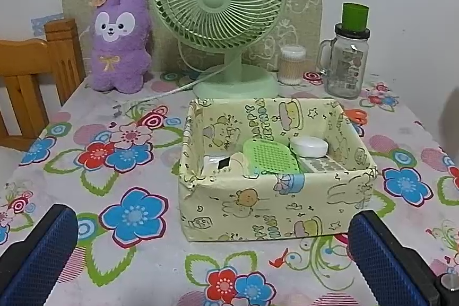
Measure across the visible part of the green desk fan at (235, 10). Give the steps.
Physical size ≈ 20.7 cm
Endpoints: (155, 10), (282, 10)
Size in the image = 282 - 155 = 127 px
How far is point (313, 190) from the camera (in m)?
0.295
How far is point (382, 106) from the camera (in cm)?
60.2
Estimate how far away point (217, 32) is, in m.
0.505
